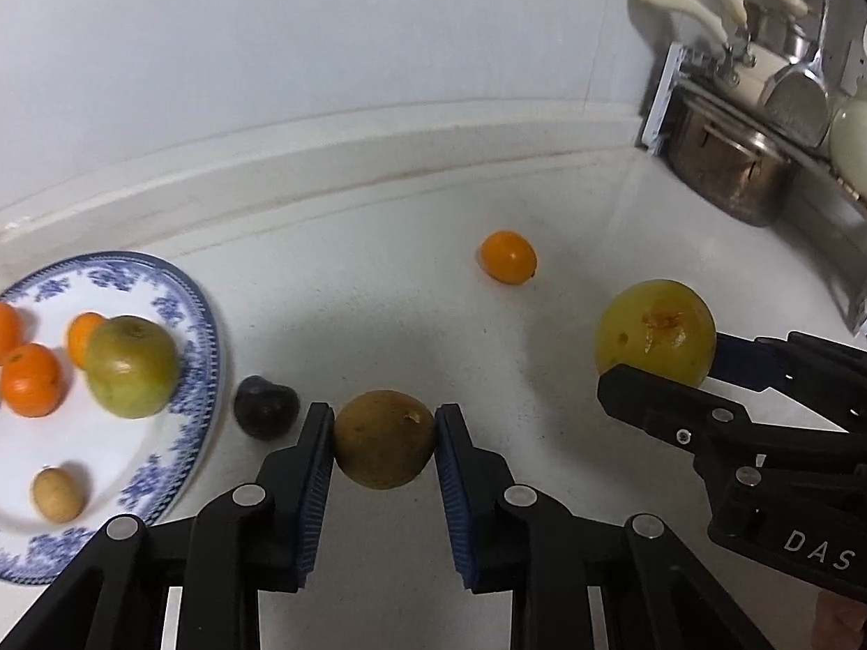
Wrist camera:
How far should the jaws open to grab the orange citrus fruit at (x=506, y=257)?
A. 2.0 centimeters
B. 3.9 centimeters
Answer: B
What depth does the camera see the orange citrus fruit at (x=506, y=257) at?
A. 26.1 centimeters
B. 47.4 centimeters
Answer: A
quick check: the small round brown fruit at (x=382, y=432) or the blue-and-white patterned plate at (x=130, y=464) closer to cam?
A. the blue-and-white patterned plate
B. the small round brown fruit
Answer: B
